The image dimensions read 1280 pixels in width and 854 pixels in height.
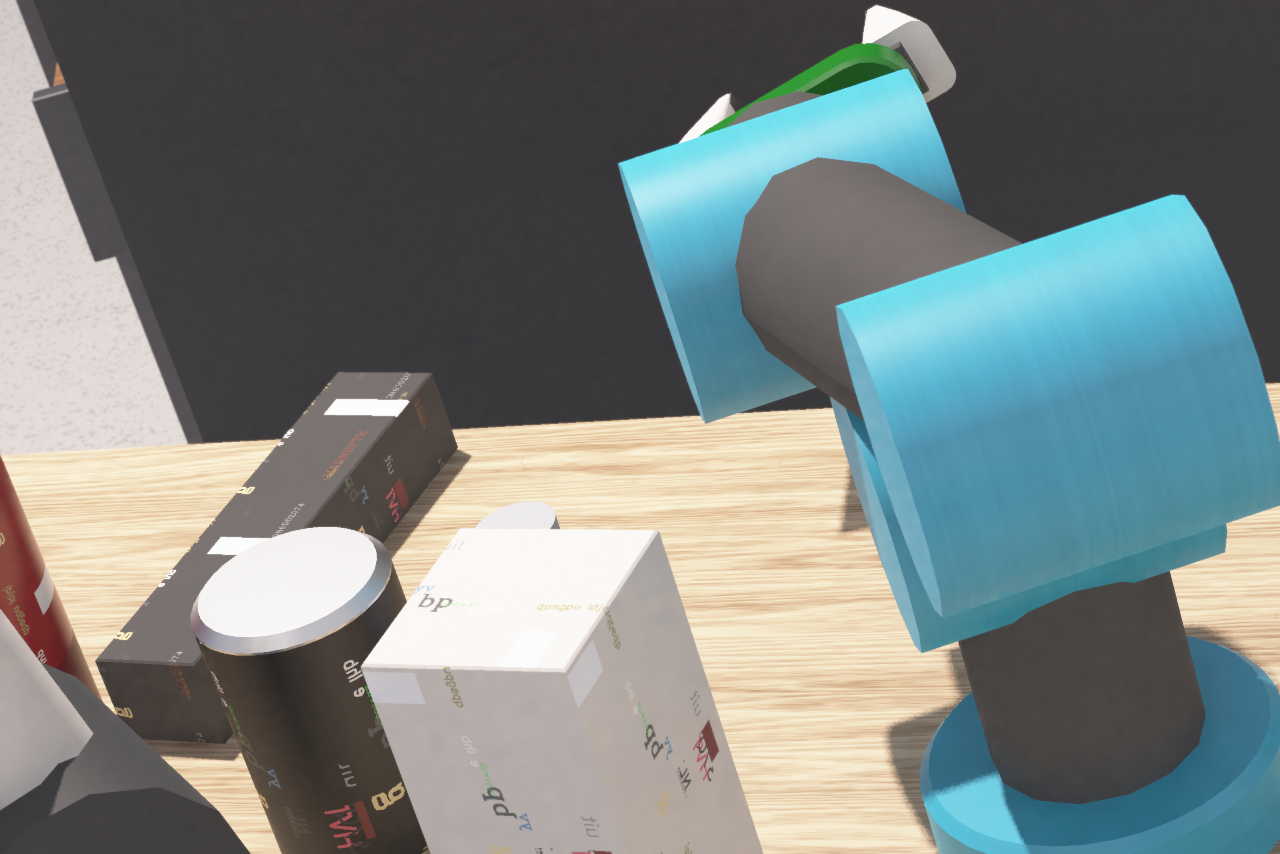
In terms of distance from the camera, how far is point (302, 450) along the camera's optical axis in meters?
1.69

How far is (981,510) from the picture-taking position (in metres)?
1.14

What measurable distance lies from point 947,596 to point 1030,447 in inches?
2.04

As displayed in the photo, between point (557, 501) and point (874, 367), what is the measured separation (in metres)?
0.54

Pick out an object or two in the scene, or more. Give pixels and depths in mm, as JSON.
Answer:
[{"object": "box", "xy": [298, 485], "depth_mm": 1665}]

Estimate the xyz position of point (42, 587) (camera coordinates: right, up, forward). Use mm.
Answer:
(-228, -61, 1588)

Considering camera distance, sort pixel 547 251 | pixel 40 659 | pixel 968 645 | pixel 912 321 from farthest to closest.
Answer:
pixel 547 251 > pixel 40 659 > pixel 968 645 > pixel 912 321

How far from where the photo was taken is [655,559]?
1209mm

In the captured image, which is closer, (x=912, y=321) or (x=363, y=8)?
(x=912, y=321)

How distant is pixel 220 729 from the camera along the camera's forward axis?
1.59 meters

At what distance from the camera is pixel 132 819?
1.29m

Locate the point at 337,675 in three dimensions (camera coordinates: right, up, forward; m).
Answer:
(-0.105, -0.086, 1.441)

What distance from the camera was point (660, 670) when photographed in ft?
3.97

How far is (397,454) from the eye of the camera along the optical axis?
169.2 centimetres

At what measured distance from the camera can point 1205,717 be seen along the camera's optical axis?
1.38 meters

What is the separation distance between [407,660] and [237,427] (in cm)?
90.3

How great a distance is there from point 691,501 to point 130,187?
1.554 ft

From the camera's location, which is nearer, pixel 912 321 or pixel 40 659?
pixel 912 321
